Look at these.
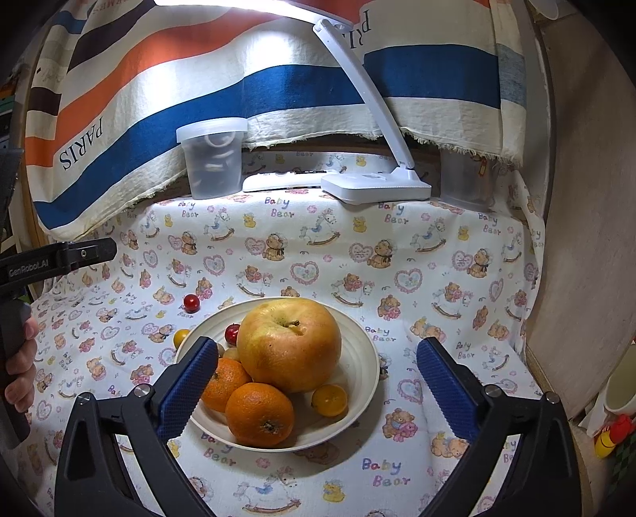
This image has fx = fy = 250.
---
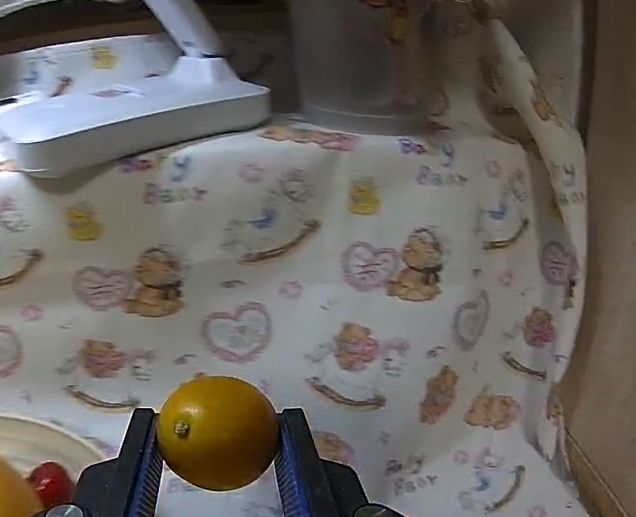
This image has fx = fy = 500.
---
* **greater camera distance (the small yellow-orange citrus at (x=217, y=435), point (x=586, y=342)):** Point (x=586, y=342)
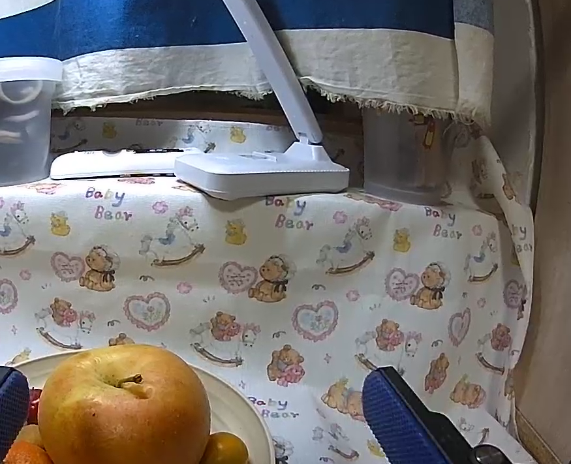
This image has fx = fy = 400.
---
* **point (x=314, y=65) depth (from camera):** 28 cm
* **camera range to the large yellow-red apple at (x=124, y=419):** 14 cm
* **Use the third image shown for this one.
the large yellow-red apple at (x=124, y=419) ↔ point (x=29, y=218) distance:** 20 cm
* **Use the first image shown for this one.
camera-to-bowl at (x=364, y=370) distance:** 21 cm
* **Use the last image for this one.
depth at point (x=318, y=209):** 30 cm
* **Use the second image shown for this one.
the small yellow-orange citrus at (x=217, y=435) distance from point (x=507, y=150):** 23 cm
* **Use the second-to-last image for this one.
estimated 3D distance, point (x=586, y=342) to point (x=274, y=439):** 22 cm
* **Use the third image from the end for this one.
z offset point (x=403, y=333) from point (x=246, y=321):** 9 cm
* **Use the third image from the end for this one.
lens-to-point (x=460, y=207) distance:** 26 cm
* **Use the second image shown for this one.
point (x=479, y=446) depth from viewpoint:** 28 cm
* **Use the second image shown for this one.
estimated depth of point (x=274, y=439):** 11 cm
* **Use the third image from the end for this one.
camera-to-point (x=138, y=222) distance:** 31 cm
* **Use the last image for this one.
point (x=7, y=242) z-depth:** 26 cm
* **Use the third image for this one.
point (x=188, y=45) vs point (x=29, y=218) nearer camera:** Point (x=29, y=218)
